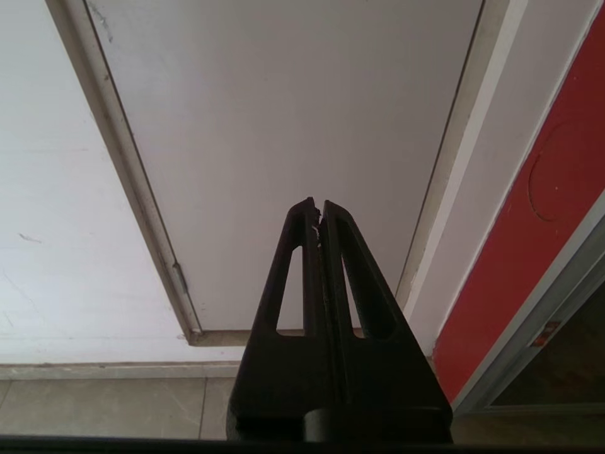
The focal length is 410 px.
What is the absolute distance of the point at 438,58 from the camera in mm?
583

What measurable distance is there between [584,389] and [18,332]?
1380mm

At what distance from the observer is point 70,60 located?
1.719 feet

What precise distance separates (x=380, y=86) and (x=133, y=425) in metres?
1.101

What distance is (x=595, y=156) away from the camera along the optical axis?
52.6cm

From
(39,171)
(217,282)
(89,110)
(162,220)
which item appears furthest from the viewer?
(217,282)

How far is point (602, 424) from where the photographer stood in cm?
114.2

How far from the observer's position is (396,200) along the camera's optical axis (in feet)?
2.577

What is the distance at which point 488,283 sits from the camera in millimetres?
804

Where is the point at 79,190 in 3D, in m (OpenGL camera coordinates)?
(-0.385, 0.065, -0.692)

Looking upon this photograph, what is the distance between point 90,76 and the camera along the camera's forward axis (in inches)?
22.24

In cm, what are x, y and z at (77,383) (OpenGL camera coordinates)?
(-68.4, -47.6, -120.7)

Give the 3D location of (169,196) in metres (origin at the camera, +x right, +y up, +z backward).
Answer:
(-0.244, 0.058, -0.746)

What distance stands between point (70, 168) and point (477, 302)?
0.805 metres

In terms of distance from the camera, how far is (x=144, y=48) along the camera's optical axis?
54.9 cm

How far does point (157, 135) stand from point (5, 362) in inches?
39.38

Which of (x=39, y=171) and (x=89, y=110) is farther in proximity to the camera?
(x=39, y=171)

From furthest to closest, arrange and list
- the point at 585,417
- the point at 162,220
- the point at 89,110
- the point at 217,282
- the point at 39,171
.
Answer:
the point at 585,417 > the point at 217,282 > the point at 162,220 > the point at 39,171 > the point at 89,110

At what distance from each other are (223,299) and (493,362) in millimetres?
602

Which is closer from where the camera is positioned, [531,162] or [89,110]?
[89,110]

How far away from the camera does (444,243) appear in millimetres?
831

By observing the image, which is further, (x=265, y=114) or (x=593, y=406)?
(x=593, y=406)

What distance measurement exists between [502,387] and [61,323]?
1.052m
